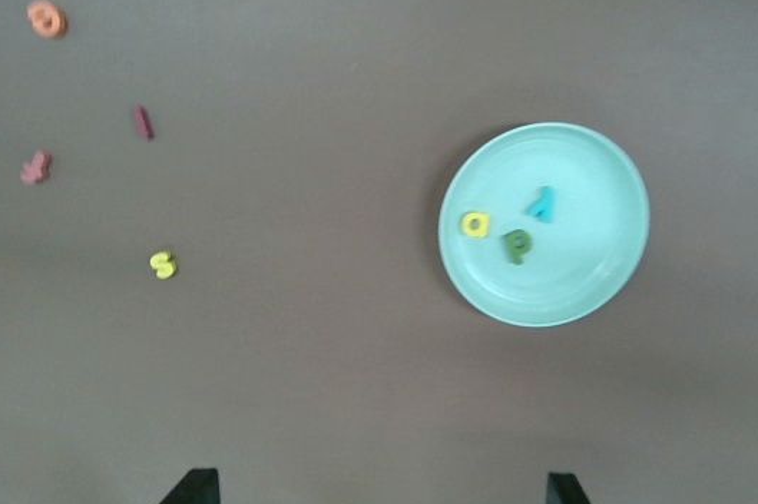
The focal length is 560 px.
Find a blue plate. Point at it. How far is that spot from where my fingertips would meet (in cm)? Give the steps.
Where the fingertips would meet: at (388, 484), depth ≈ 16.4 cm
Blue plate: at (543, 224), depth ≈ 54.6 cm
Forward = object depth - fingertip depth = 54.6 - 16.4 = 38.2 cm
Right of the fingertips ≈ 12.8 cm
Down from the fingertips ≈ -11.8 cm
Distance = sqrt(forward^2 + right^2 + down^2) = sqrt(38.2^2 + 12.8^2 + (-11.8)^2) = 42.0 cm
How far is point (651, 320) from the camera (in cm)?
58.6
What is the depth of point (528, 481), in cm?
65.2
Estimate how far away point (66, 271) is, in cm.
56.0
